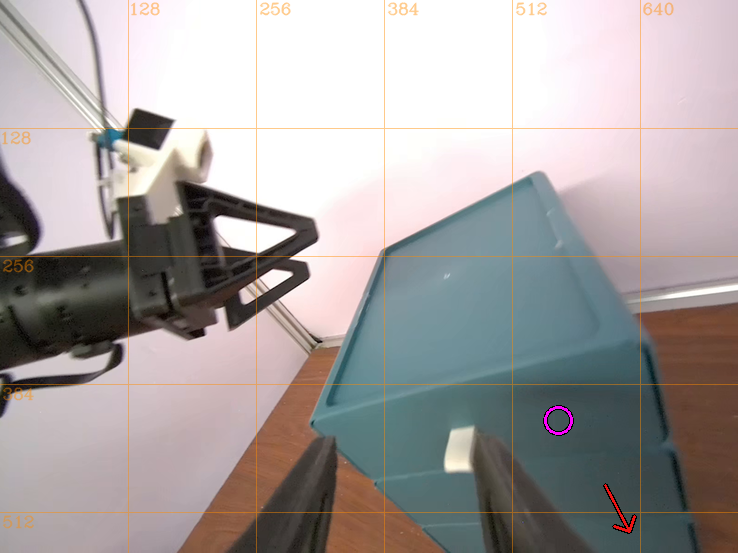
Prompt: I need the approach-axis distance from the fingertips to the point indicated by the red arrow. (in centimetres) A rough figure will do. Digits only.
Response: 5

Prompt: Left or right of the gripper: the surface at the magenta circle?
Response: right

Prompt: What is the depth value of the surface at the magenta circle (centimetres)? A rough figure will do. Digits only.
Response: 15

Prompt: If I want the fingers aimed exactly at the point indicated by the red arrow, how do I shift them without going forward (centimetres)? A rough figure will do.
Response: 15 to the right / 13 down

